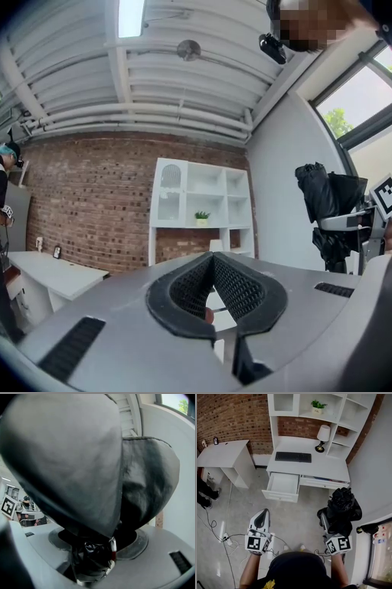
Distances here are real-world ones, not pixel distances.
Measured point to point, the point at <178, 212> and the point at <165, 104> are 1.52 m apart.
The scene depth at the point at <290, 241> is 0.92 m.
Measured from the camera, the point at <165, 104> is 1.38 m away.
